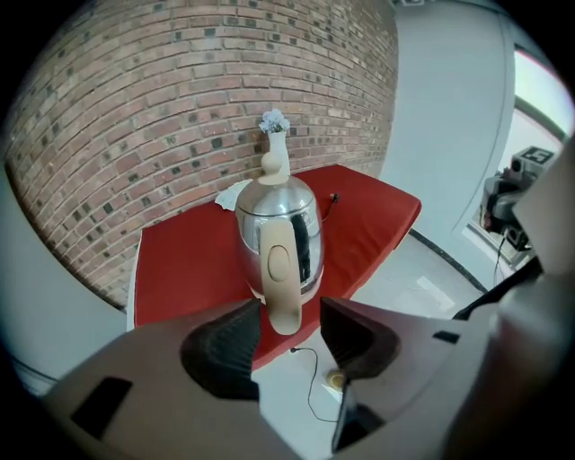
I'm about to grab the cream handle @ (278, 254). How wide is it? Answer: It measures about 30 mm.
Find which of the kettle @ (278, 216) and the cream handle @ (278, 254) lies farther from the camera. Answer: The kettle, by depth.
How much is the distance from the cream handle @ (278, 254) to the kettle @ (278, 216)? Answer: 46 mm or so.
